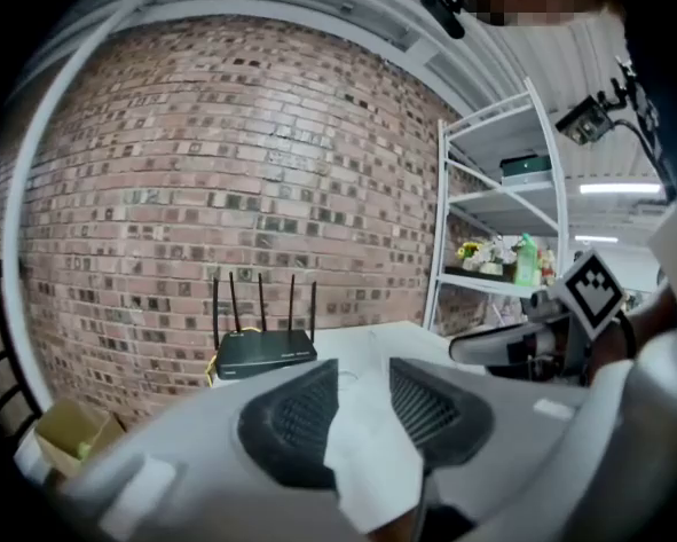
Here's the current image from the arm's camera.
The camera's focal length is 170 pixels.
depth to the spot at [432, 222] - 83.3 centimeters
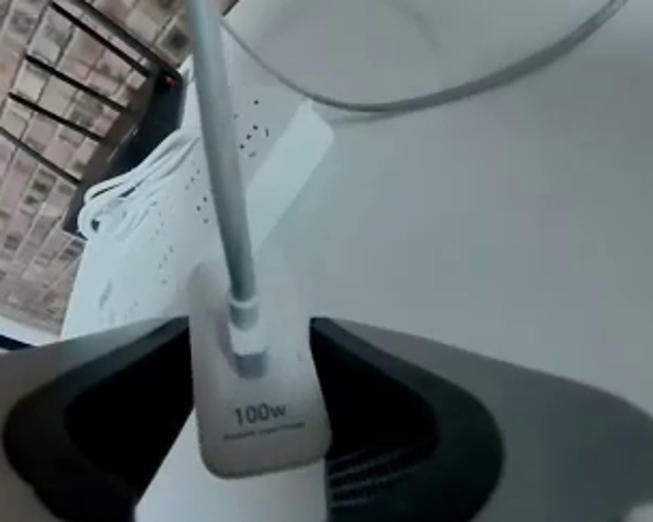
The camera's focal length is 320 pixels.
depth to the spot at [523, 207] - 9.8 centimeters
